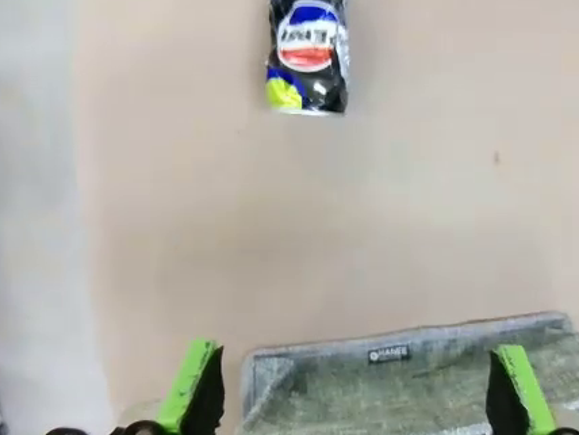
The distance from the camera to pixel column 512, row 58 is 13.0 inches.
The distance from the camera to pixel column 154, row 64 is 13.4 inches.
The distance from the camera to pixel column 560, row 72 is 13.0 inches.
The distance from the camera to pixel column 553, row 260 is 13.9 inches.
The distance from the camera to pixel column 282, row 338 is 14.6 inches.
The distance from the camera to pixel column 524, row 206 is 13.7 inches.
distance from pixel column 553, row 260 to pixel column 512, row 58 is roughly 6.4 inches
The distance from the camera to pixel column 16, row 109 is 36.6 inches.
